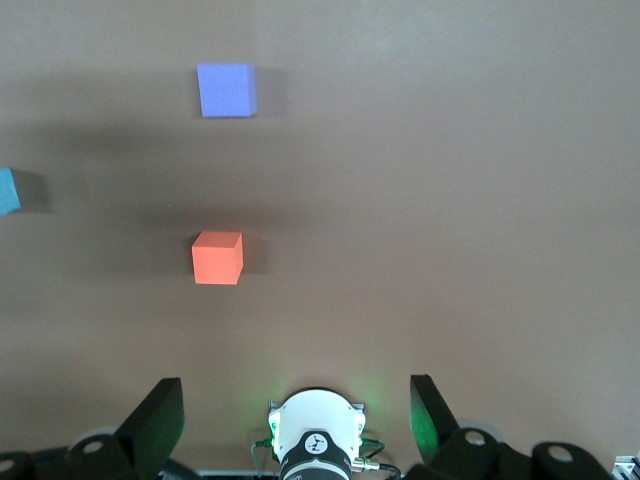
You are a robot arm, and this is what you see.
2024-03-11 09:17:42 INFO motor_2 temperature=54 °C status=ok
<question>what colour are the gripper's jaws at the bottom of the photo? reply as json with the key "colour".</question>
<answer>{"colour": "black"}</answer>
<question>How far do you reckon the orange block near <218, 257> is from the surface at <329, 50>? Answer in a sentence.</question>
<answer>It comes to 32.1 centimeters.</answer>
<question>Give me the depth of the purple block near <225, 90>. Answer in a sentence.</question>
<answer>The camera is 46.8 centimeters from the purple block near <225, 90>.</answer>
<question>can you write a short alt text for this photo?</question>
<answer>a robot gripper's view of a plain greyish surface with a few coloured blocks on it.</answer>
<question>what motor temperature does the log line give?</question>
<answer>54 °C</answer>
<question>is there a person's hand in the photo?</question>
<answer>no, there's no hand in view</answer>
